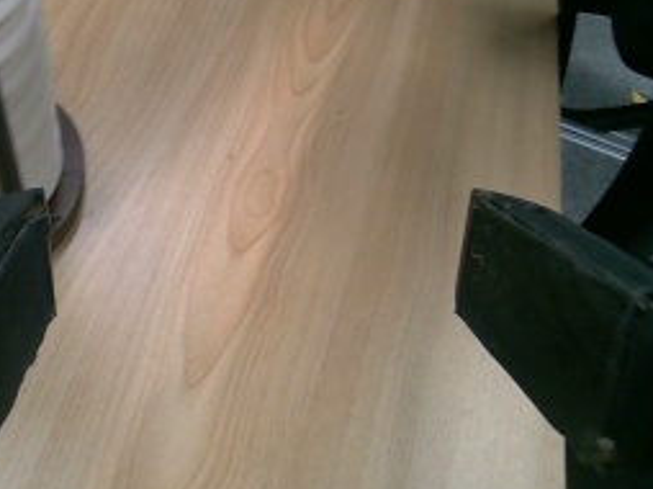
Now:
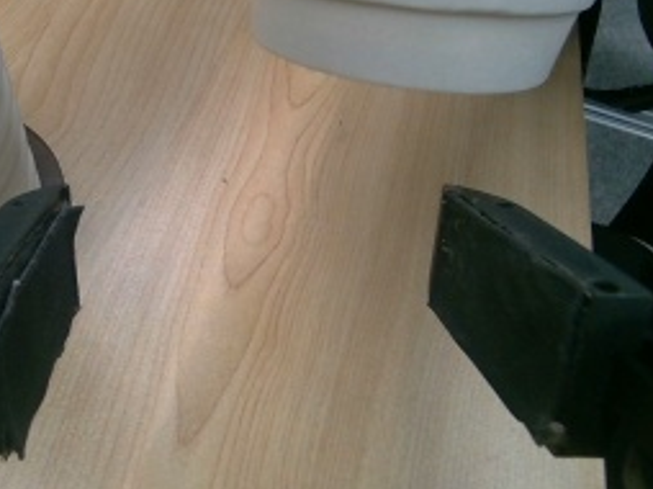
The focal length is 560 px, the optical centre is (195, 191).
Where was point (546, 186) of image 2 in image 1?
[523, 178]
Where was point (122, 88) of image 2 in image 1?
[135, 67]
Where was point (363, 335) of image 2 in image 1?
[354, 301]
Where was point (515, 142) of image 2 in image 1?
[496, 138]
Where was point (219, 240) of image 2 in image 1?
[225, 210]
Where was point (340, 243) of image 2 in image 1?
[335, 218]
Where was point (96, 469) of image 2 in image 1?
[109, 407]
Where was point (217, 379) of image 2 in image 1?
[221, 333]
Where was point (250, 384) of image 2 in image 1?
[251, 339]
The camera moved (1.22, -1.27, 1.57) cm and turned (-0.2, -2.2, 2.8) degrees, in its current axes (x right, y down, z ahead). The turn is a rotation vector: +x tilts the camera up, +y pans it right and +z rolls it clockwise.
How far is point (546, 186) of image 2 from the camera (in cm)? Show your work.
Same point in image 1: (523, 178)
Lens distortion: small
With the camera's turn undone = (523, 178) rotated by (0.2, 2.2, -2.8) degrees = (551, 159)
Disparity in y = 159 - 186 = -27 px
Pixels from centre = 159 - 191 = -32 px
Depth = (focal length × move down - pixels from centre × move ahead) / disparity = (560 × (-1.27) - (-32) × 1.57) / (-27) = (-711.2 - (-50.24)) / (-27) = -660.96 / (-27) = 24.5 cm
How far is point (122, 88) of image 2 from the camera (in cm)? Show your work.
Same point in image 1: (135, 67)
Lens distortion: small
With the camera's turn undone = (135, 67) rotated by (0.2, 2.2, -2.8) degrees = (151, 68)
Disparity in x = 151 - 122 = 29 px
Pixels from centre = 151 - 195 = -44 px
Depth = (focal length × move right - pixels from centre × move ahead) / disparity = (560 × 1.22 - (-44) × 1.57) / 29 = (683.2 - (-69.08)) / 29 = 752.28 / 29 = 25.9 cm
